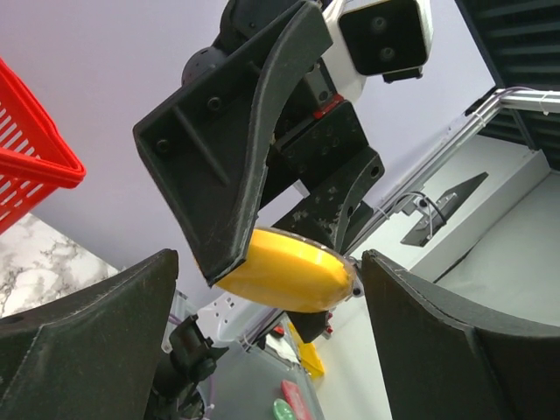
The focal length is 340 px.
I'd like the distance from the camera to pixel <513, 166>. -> Depth: 2921mm.
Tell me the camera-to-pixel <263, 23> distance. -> Its depth is about 219mm.
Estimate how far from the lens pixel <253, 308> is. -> Maybe 530mm.
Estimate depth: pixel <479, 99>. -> Approximately 847mm.
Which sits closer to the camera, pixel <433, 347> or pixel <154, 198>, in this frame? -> It looks like pixel <433, 347> is nearer.
